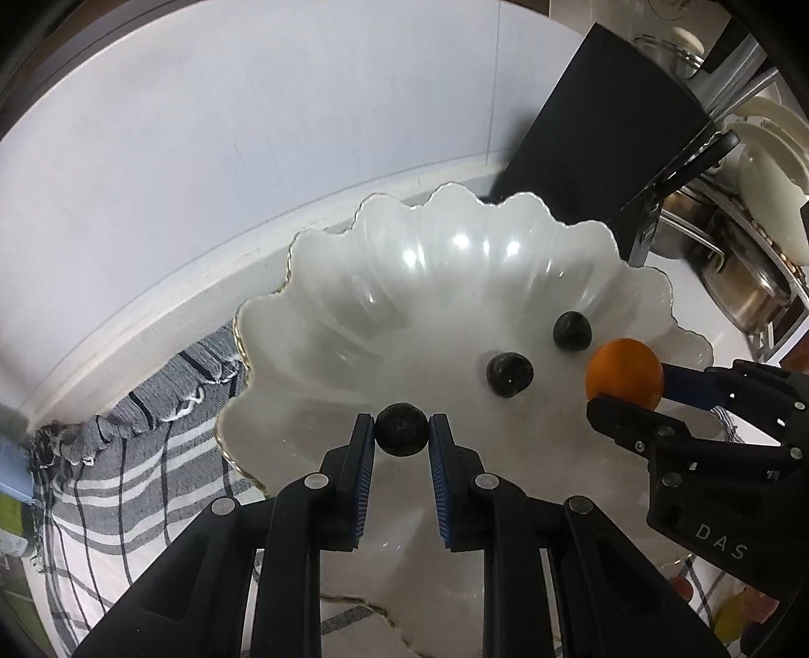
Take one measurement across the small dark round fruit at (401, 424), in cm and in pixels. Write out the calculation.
Actual size ≈ 2.2 cm
Endpoints: (401, 402), (401, 457)
Size in the image = 457 - 402 = 55 px
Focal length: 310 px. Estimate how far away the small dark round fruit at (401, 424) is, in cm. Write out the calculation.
Depth = focal length · actual size / size in the image = 310 · 2.2 / 55 = 12.4 cm
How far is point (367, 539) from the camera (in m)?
0.122
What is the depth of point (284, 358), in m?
0.163
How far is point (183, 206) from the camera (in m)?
0.162
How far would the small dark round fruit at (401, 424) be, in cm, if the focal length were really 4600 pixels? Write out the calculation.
Depth = focal length · actual size / size in the image = 4600 · 2.2 / 55 = 184.0 cm
